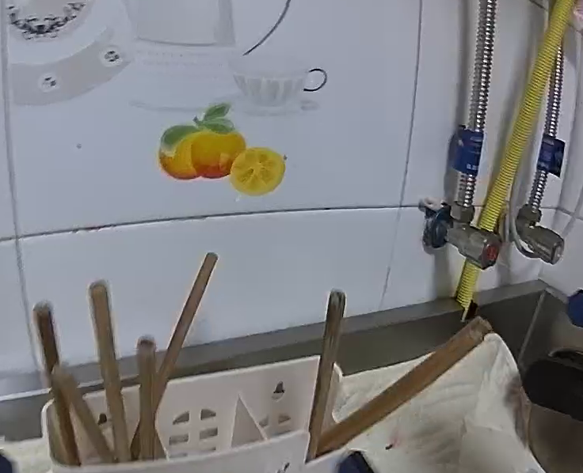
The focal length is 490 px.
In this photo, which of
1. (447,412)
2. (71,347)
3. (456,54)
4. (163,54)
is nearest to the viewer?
(163,54)

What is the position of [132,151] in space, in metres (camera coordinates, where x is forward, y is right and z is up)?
(0.311, -0.103, 0.059)

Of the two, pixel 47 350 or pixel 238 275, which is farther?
pixel 238 275

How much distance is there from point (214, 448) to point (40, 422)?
0.427ft

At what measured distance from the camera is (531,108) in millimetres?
438

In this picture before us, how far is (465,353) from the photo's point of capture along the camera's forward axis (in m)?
0.249

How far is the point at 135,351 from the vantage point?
361 millimetres

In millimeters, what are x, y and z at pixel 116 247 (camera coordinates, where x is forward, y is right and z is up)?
(327, -122, -6)

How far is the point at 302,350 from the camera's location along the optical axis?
0.421 metres

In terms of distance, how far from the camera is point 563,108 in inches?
22.15

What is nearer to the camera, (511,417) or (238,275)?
(238,275)

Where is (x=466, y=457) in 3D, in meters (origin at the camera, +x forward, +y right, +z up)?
(0.454, 0.196, -0.217)

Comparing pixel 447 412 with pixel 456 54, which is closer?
pixel 456 54

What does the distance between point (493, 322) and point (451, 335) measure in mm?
86

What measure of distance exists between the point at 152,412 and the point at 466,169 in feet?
1.137

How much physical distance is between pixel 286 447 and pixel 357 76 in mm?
285

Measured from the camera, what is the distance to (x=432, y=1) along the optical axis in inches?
15.80

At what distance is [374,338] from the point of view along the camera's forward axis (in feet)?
1.526

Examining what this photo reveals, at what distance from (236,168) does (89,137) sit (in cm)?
10.9

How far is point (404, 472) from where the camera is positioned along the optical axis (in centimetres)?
42.5

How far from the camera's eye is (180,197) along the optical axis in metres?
0.341

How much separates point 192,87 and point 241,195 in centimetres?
9.0

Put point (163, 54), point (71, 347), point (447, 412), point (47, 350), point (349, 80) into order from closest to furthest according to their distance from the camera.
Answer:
point (47, 350), point (163, 54), point (71, 347), point (349, 80), point (447, 412)
